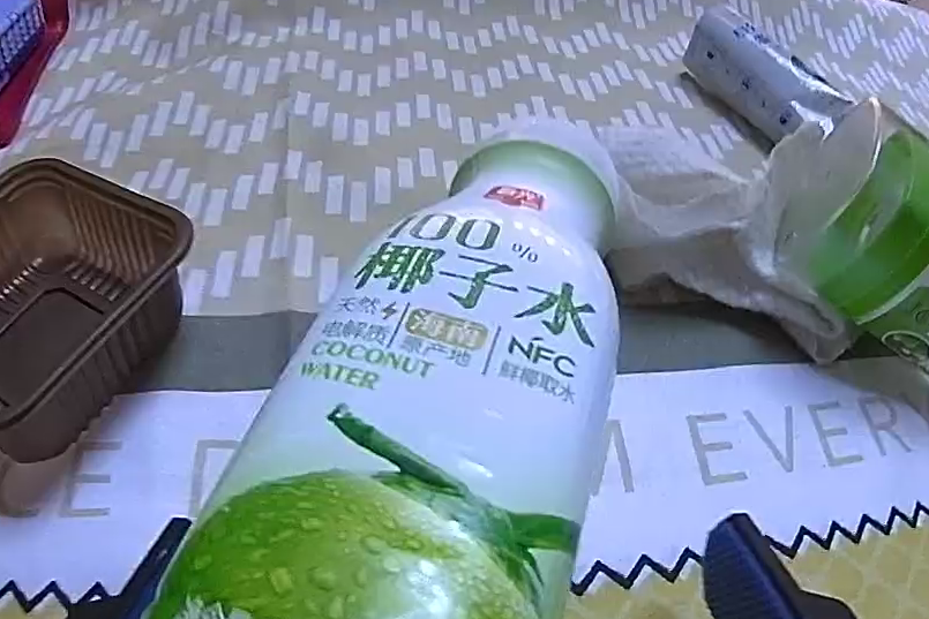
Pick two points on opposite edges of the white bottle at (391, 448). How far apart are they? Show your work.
Actual span ~ 4.5 cm
Endpoints: (263, 404), (582, 514)
Span in pixels = sqrt((582 - 263)**2 + (514 - 404)**2) = 337 px
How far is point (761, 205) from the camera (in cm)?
16.7
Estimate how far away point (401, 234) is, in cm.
12.0
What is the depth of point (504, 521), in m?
0.082
